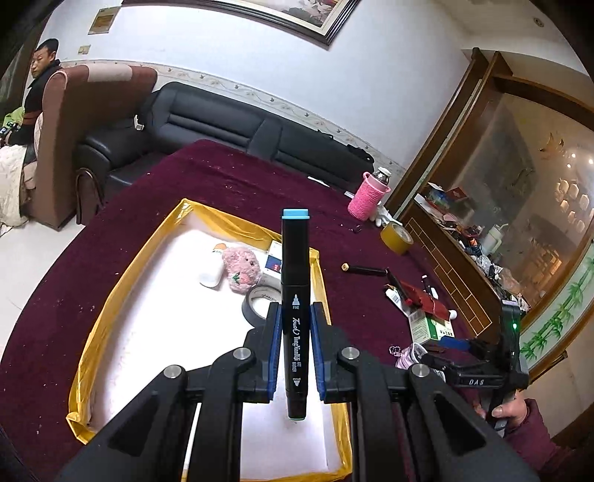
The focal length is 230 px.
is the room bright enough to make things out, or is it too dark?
it's bright enough to make things out clearly.
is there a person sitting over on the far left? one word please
yes
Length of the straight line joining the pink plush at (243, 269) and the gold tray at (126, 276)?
Approximately 5.5 in.
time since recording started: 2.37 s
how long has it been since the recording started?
it's been 2.37 s since the recording started.
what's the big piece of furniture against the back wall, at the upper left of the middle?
it's a black leather-looking sofa.
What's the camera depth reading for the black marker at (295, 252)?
Approximately 4.1 in.
